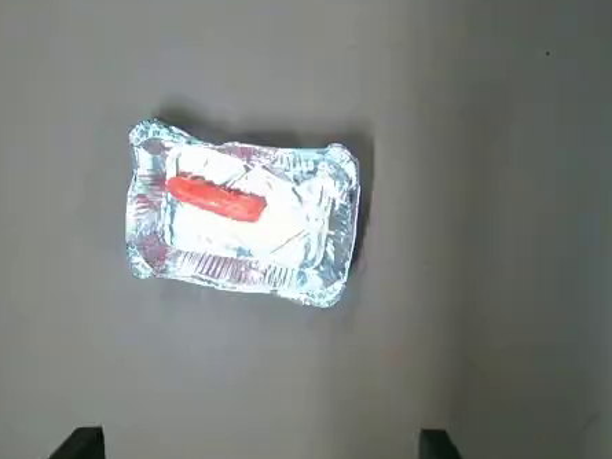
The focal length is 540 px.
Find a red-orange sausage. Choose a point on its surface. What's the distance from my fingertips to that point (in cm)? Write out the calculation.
Where the fingertips would meet: at (265, 437), depth ≈ 15.6 cm
Red-orange sausage: at (238, 205), depth ≈ 53.5 cm
Forward = object depth - fingertip depth = 53.5 - 15.6 = 37.9 cm
Right of the fingertips ≈ -4.7 cm
Down from the fingertips ≈ -11.0 cm
Total distance = sqrt(forward^2 + right^2 + down^2) = sqrt(37.9^2 + (-4.7)^2 + (-11.0)^2) = 39.7 cm
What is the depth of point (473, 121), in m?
0.517
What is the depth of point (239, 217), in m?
0.538
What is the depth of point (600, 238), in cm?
53.5
